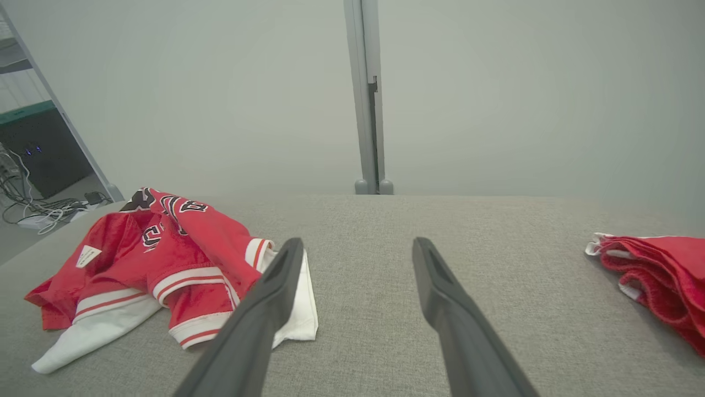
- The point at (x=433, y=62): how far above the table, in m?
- 0.164 m.
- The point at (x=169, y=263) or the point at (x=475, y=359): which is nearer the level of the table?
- The point at (x=169, y=263).
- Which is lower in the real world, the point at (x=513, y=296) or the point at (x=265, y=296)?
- The point at (x=513, y=296).
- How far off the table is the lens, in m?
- 0.207 m.
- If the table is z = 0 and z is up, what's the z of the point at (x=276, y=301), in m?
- 0.147 m.
